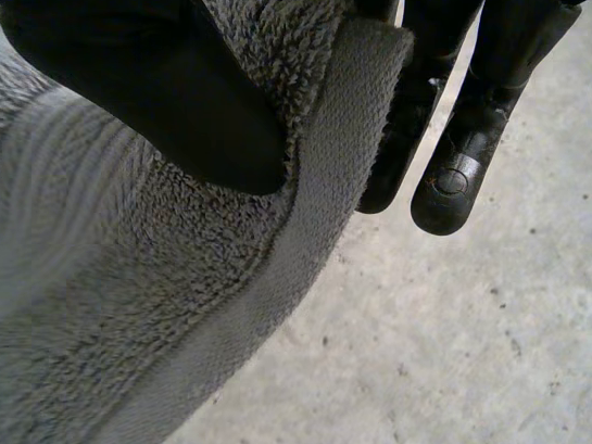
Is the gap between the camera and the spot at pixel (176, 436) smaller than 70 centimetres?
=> Yes.
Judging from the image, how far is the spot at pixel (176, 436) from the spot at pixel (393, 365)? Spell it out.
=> Twenty-seven centimetres.
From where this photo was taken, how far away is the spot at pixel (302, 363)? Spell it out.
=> Fifty-three centimetres.
